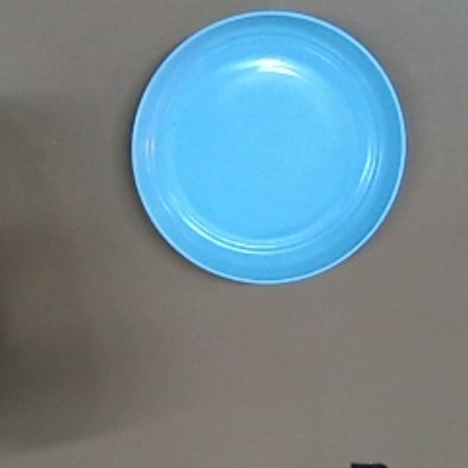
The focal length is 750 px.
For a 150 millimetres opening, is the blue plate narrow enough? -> Nope.
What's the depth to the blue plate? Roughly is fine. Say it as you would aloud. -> Five hundred fifty-six millimetres.
